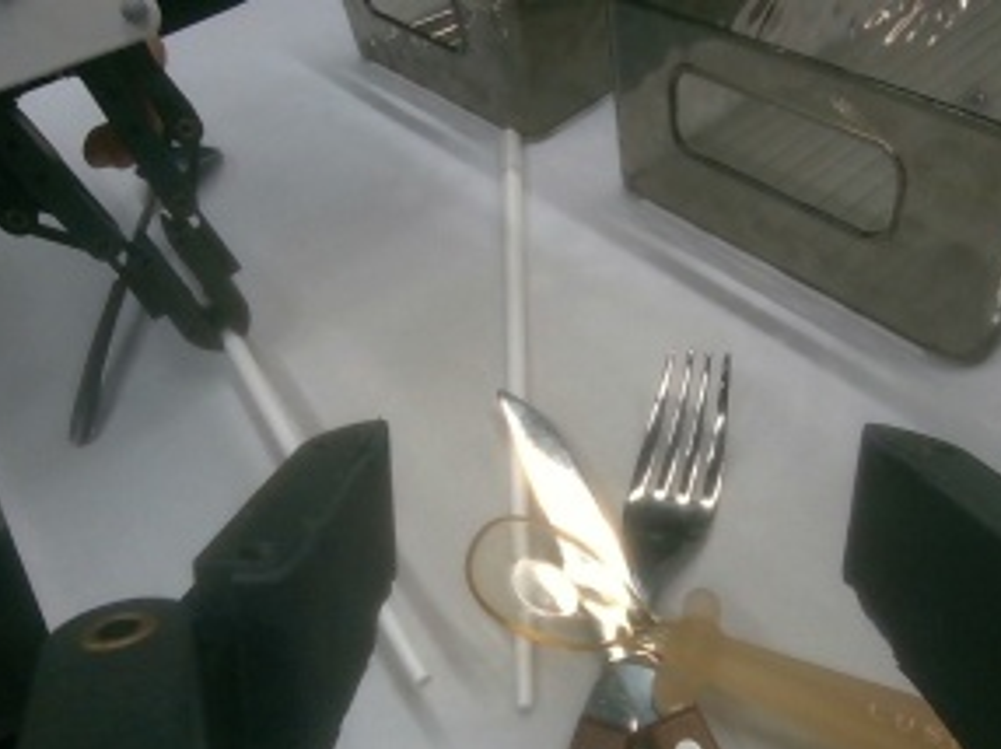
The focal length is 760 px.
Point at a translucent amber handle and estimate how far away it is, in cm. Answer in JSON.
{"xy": [869, 726], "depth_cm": 15.3}
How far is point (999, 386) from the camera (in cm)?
21.9
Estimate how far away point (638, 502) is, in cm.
20.9
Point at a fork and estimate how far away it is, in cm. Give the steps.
Position in the image: (680, 463)
Edge pixels: (639, 464), (720, 486)
Apparent span = sqrt((720 - 639)^2 + (486 - 464)^2) = 84 px
Physical span ≈ 2.3 cm
Depth = focal length * physical span / apparent span = 760 * 2.3 / 84 = 20.8 cm
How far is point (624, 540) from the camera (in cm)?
20.3
